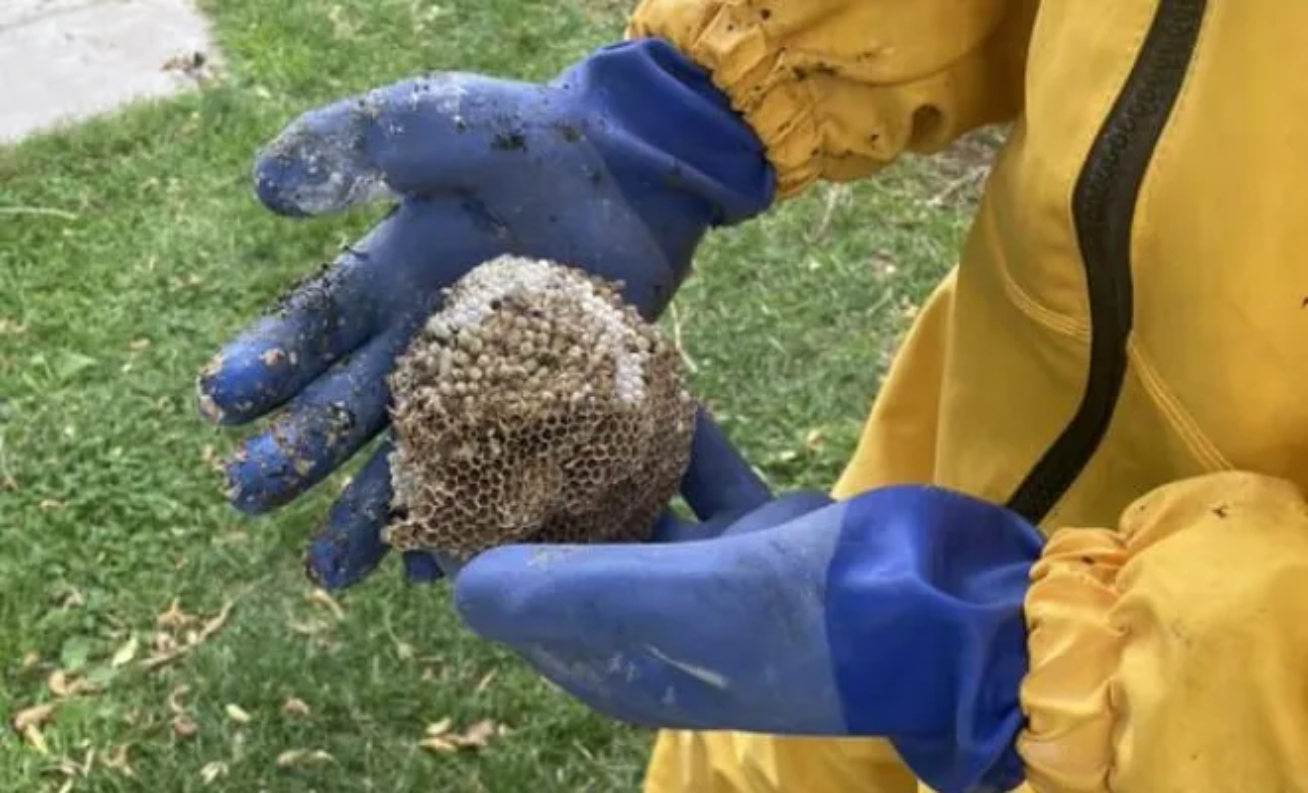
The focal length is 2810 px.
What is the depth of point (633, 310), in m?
1.156
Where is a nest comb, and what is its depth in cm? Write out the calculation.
Location: (536, 415)
Opposite edges: (393, 490), (674, 347)
Size in pixels = √((674 - 393)² + (490 - 347)²) = 315 px
Physical size ≈ 12.8 cm
Distance = focal length × physical size / size in pixels = 2810 × 12.8 / 315 = 114.2 cm
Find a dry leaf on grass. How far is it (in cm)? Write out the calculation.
Location: (458, 738)
Opposite edges: (419, 742), (506, 730)
Size in pixels = √((506 - 419)² + (742 - 730)²) = 88 px
Physical size ≈ 5.5 cm
Distance = focal length × physical size / size in pixels = 2810 × 5.5 / 88 = 175.6 cm
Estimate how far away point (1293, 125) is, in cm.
91.6
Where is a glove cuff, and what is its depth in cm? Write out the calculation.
Location: (672, 133)
Opposite edges: (587, 58), (762, 211)
Size in pixels = √((762 - 587)² + (211 - 58)²) = 232 px
Physical size ≈ 9.6 cm
Distance = focal length × physical size / size in pixels = 2810 × 9.6 / 232 = 116.3 cm
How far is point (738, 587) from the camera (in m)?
0.968
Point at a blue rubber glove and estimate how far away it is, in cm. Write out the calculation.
Location: (448, 219)
Opposite edges: (226, 472), (690, 64)
Size in pixels = √((690 - 226)² + (472 - 64)²) = 618 px
Physical size ≈ 25.4 cm
Distance = focal length × physical size / size in pixels = 2810 × 25.4 / 618 = 115.5 cm
